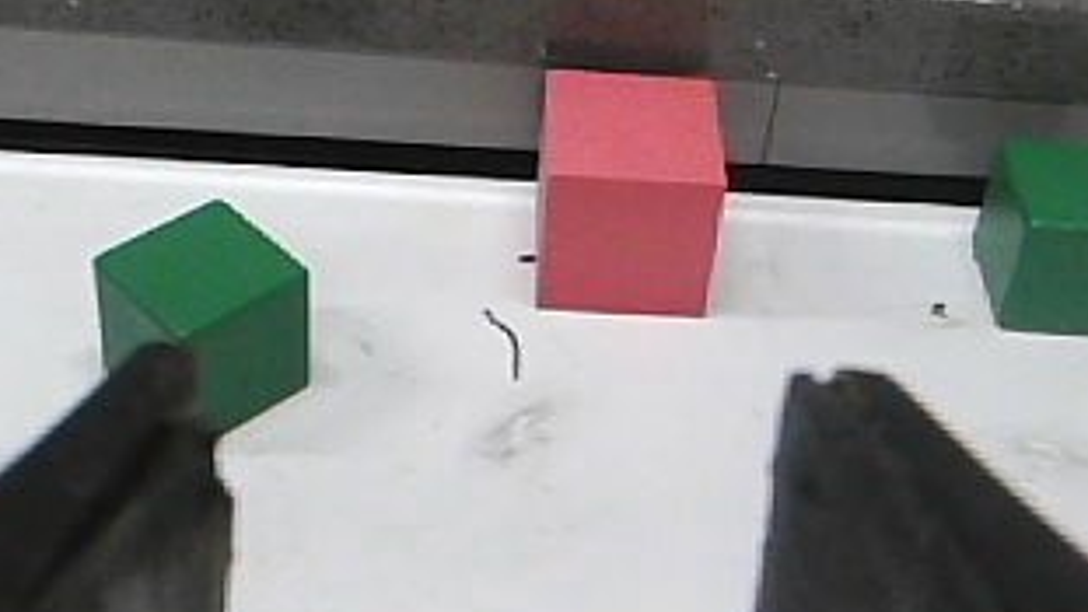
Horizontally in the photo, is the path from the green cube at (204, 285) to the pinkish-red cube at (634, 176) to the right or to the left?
right
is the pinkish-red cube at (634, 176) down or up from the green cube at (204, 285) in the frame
up
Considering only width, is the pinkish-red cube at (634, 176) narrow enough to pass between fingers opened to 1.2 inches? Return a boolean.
false
